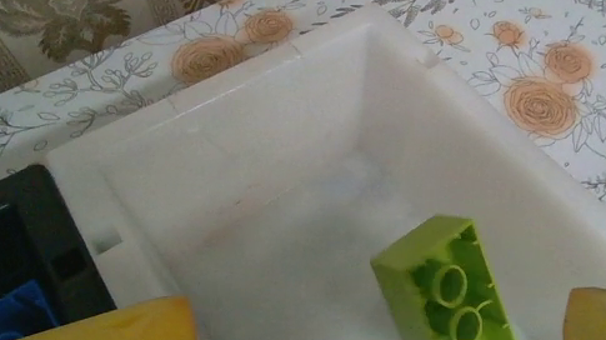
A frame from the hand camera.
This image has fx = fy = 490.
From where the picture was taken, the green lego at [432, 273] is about 14.5 centimetres away.
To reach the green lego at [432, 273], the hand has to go right.
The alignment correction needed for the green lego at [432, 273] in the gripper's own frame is 1.7 centimetres right and 2.7 centimetres down.
